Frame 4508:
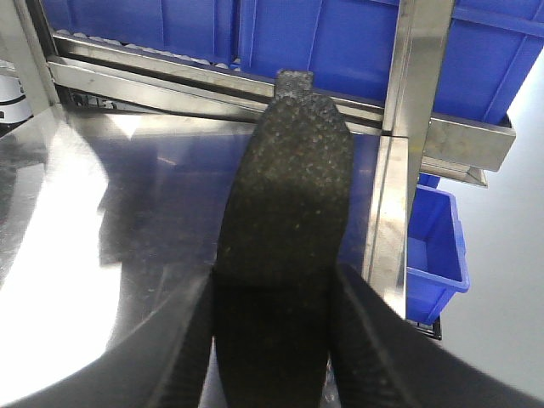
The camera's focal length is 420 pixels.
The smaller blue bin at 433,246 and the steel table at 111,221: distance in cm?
95.9 cm
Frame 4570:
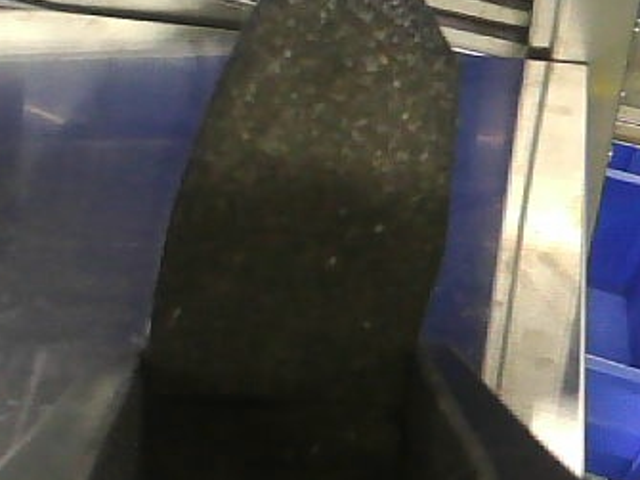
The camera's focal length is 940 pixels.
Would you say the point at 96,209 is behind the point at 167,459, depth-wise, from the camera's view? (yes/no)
yes
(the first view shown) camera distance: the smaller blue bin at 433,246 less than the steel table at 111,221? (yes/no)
no
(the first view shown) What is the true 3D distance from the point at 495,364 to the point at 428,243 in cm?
41.2 cm
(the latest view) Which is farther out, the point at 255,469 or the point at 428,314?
the point at 428,314
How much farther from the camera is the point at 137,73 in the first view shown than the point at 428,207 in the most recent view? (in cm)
62.7 cm
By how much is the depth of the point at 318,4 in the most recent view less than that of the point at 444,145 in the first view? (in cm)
56.8 cm
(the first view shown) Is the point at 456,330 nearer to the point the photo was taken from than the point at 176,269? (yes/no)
no
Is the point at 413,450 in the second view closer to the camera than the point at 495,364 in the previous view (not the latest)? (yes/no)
yes
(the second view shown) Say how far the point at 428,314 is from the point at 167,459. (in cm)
33.5 cm
